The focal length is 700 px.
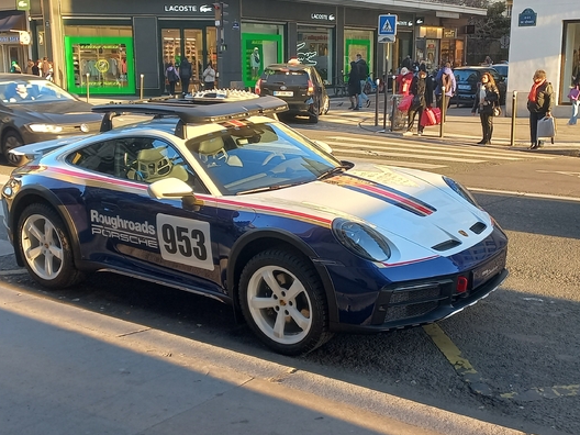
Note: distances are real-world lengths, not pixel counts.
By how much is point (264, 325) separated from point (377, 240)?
0.98m

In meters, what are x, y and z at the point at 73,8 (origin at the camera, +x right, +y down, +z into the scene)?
(-9.72, -9.37, 31.32)

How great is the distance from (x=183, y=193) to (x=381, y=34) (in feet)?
50.4

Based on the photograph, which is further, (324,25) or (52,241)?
(324,25)

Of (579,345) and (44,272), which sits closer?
(579,345)

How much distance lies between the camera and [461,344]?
4.71m

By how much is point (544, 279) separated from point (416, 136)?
1273 centimetres

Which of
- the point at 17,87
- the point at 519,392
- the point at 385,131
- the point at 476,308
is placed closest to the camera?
the point at 519,392

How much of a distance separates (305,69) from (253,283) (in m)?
17.4

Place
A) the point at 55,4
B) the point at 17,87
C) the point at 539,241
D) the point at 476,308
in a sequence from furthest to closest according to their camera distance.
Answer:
the point at 55,4 → the point at 17,87 → the point at 539,241 → the point at 476,308

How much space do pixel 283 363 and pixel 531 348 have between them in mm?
1635

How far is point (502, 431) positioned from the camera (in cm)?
322

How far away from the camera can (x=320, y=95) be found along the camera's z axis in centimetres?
2213

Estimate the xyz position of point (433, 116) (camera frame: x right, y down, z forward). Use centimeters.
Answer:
(380, -266, 1850)

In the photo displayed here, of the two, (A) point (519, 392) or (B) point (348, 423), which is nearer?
(B) point (348, 423)

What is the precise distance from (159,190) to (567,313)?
311 cm

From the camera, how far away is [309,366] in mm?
4430

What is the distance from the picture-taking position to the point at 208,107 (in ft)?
17.7

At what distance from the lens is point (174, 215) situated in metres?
4.98

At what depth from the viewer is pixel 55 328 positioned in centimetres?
455

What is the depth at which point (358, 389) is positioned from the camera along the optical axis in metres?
3.69

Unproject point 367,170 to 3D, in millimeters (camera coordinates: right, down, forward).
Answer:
(619, -373, 5592)

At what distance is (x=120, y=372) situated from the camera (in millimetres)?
3901
